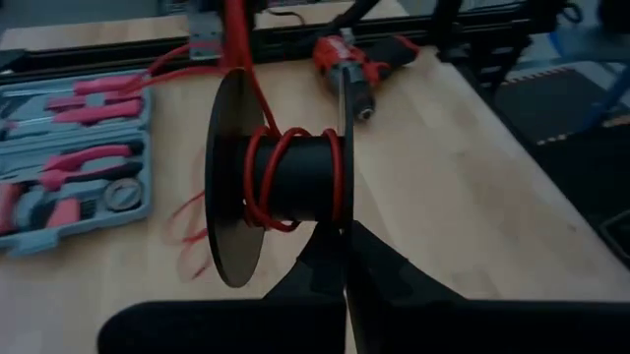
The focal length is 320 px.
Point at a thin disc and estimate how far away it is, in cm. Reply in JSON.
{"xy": [237, 118], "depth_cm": 11.4}
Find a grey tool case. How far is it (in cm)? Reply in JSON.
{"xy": [57, 205], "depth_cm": 34.3}
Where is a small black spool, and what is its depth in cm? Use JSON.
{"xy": [300, 196], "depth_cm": 10.8}
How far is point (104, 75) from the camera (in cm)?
46.3
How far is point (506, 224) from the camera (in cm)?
37.9
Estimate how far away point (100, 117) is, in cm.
41.6
